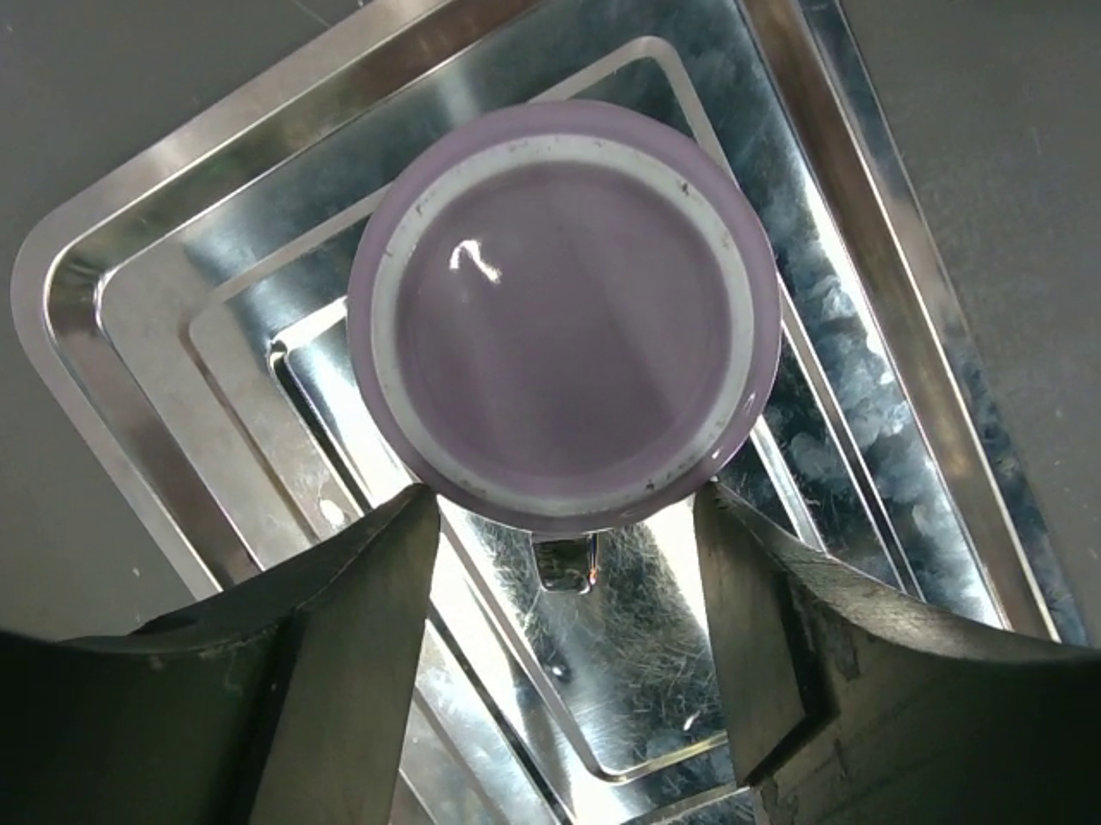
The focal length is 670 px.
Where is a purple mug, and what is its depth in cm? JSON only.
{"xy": [563, 291], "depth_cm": 12.5}
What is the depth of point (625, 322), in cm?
12.6
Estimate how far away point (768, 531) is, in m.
0.111
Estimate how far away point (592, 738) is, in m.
0.246
